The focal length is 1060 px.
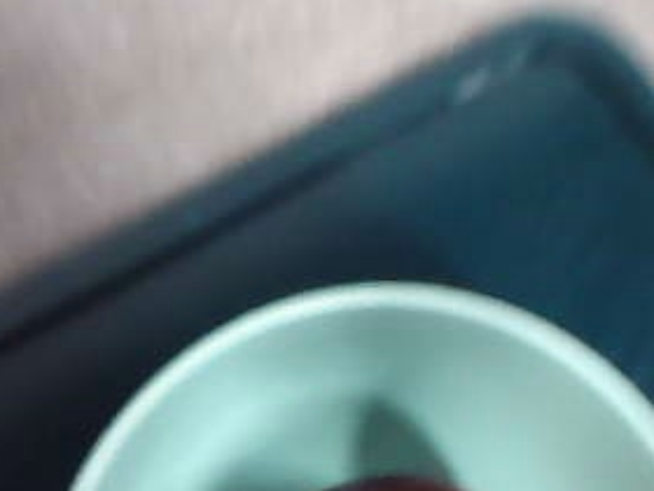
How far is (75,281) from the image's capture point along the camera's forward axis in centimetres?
24.6

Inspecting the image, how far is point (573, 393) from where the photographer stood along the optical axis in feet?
0.67

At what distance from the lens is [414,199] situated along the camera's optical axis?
27.0 centimetres

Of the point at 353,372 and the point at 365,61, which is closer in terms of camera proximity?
the point at 353,372

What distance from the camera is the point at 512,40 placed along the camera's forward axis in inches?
11.49

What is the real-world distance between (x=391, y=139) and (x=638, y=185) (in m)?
0.07

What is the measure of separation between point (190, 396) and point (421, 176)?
0.10 meters

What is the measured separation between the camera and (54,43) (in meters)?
0.27

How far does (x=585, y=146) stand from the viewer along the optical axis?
0.931 ft

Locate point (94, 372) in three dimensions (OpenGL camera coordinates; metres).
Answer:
(-0.052, -0.029, -0.241)

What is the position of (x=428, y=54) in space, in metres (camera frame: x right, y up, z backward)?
(0.028, 0.051, -0.289)

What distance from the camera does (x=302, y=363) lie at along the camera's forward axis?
8.32 inches

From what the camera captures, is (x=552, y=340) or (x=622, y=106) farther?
(x=622, y=106)

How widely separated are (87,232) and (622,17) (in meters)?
0.16

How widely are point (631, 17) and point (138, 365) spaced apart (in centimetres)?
17.2

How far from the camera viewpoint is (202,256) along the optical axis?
0.26m

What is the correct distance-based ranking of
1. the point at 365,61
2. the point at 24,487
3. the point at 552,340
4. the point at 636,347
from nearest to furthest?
the point at 552,340
the point at 24,487
the point at 636,347
the point at 365,61

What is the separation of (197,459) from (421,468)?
0.05 meters

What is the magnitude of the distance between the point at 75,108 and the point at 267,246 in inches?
2.26

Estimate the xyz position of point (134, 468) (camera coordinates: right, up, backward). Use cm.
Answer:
(-3.4, -4.0, -19.2)

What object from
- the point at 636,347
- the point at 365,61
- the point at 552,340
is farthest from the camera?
the point at 365,61

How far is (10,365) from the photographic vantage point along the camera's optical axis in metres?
0.24

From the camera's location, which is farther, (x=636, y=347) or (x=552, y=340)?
(x=636, y=347)
